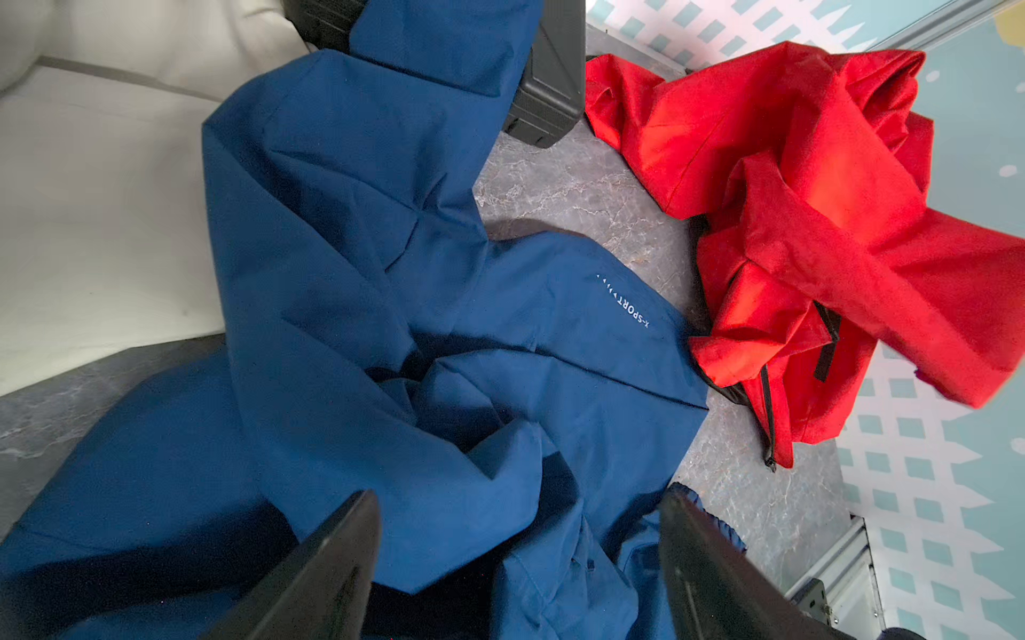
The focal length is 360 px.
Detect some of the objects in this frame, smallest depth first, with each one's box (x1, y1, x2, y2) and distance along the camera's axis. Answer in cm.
blue jacket: [0, 0, 707, 640], 26.6 cm
black plastic case: [283, 0, 585, 148], 29.9 cm
red jacket: [586, 43, 1025, 467], 32.1 cm

